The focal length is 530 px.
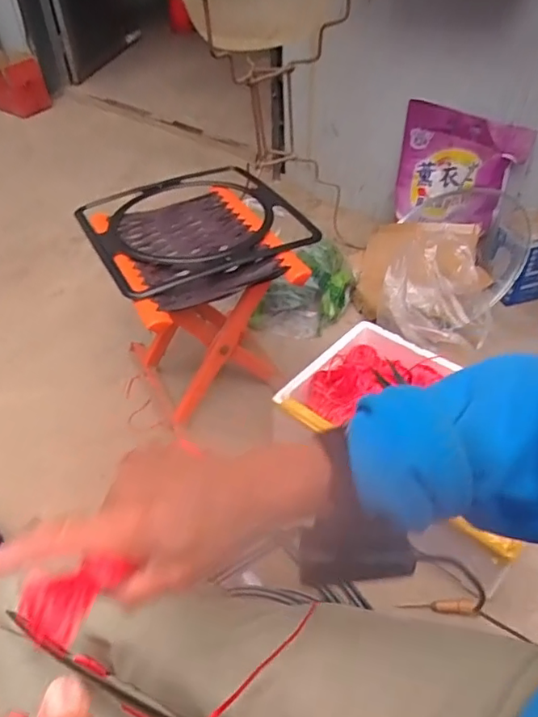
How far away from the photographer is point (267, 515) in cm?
31.6

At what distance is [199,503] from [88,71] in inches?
104.06

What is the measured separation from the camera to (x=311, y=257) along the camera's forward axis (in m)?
1.21

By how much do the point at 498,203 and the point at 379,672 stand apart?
103.4 cm

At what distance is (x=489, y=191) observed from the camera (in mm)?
1112

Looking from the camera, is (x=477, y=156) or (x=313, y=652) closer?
(x=313, y=652)

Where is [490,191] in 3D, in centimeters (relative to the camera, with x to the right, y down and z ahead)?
(46.4, -34.9, 111.1)

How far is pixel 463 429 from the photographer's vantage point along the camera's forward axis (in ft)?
1.04

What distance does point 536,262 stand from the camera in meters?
1.12

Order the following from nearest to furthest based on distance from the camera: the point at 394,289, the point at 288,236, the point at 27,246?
the point at 394,289 < the point at 288,236 < the point at 27,246

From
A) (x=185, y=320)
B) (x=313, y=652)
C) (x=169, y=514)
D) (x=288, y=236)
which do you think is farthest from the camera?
(x=288, y=236)

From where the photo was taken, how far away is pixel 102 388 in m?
1.05

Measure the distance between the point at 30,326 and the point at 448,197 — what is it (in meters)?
1.02

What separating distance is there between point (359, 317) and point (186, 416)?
497 mm

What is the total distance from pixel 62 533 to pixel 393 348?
75.0 cm

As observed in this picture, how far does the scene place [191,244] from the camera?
0.85 meters

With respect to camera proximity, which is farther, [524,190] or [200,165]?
[200,165]

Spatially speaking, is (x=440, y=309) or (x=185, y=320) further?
(x=440, y=309)

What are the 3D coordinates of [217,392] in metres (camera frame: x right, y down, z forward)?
(-0.101, 0.066, 1.047)

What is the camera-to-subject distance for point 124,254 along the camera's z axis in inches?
32.34

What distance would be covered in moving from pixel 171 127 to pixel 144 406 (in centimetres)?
132.2

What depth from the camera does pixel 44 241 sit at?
1504 millimetres

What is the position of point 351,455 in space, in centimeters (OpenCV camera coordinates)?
(5.0, 5.9, 31.9)
